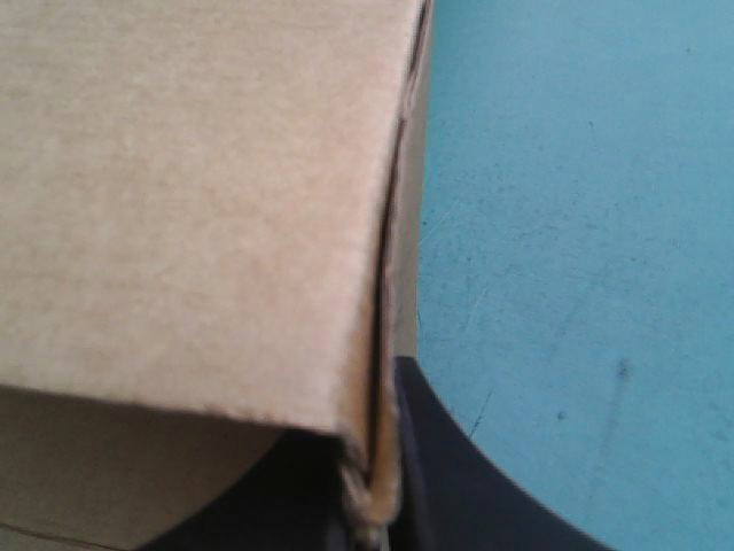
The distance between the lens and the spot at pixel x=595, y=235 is 29.7 cm.
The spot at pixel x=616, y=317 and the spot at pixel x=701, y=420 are 5.5 cm apart.
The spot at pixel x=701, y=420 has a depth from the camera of 25.0 cm.
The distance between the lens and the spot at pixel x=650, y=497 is 23.7 cm.
